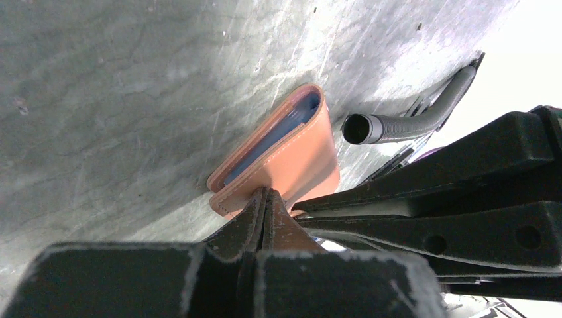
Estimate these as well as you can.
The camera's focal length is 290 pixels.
* **the surface at (338, 225) depth estimate (metres):** 0.151
* **the surface at (186, 101) depth from viewpoint (metres):** 0.099
* **the surface at (228, 42) or the tan-brown leather bifold card holder at (301, 156) farther away:** tan-brown leather bifold card holder at (301, 156)
* **closest to lens, the surface at (462, 114) or the surface at (486, 128):** surface at (486, 128)
* **the surface at (217, 84) camera distance (metres):** 0.105
